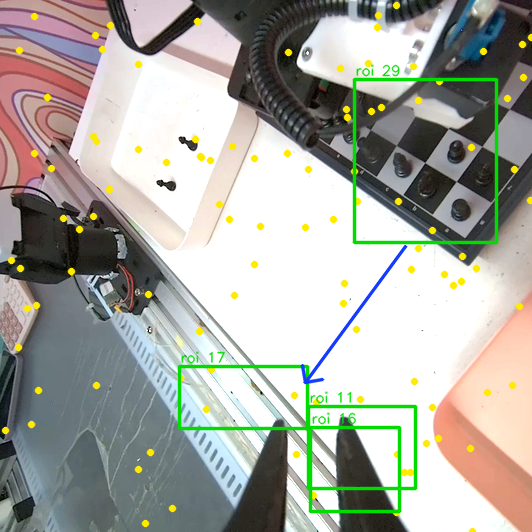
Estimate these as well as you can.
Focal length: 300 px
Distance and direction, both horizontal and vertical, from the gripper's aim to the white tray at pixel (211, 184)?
0.101 meters left and 0.017 meters up in the tool frame.
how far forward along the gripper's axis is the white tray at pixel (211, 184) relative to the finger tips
Around 0.263 meters forward.
